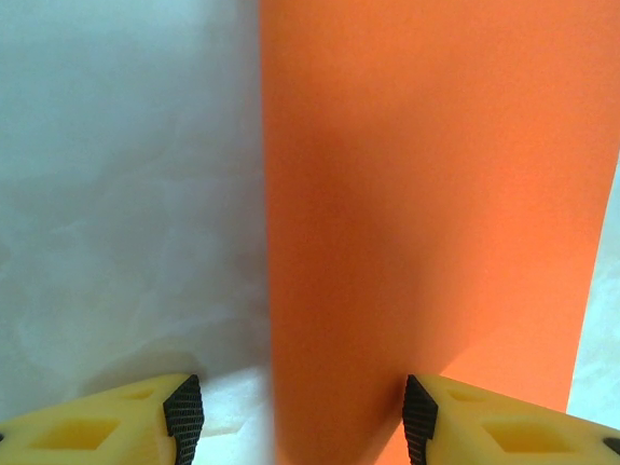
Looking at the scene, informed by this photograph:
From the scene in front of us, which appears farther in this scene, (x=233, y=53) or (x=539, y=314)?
(x=539, y=314)

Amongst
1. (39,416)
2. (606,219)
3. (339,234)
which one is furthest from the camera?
(606,219)

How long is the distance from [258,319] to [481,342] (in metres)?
0.059

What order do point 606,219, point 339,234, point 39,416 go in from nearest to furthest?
point 39,416
point 339,234
point 606,219

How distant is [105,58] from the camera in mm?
70

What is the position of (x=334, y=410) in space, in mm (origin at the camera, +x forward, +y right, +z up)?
(101, 6, -43)

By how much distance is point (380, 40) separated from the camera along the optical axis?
79 mm

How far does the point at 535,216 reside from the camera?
0.104 meters

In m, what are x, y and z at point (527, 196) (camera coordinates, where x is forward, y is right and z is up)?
(0.102, 0.052, 0.008)

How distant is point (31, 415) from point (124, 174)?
0.143 feet

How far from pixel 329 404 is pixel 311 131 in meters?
0.063

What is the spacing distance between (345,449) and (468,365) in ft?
0.124

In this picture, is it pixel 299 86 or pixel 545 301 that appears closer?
pixel 299 86

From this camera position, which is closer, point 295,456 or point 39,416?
point 39,416

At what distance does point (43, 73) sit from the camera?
6.8 centimetres

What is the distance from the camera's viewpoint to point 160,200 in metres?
0.078

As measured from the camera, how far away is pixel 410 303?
0.322 ft

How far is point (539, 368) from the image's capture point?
0.119 m

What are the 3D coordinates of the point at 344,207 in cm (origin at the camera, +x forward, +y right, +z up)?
(8.7, 0.7, 0.5)

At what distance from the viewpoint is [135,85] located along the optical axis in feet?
0.236

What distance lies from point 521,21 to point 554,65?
0.045ft

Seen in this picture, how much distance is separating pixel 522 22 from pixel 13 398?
5.02 inches

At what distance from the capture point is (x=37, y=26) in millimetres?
66
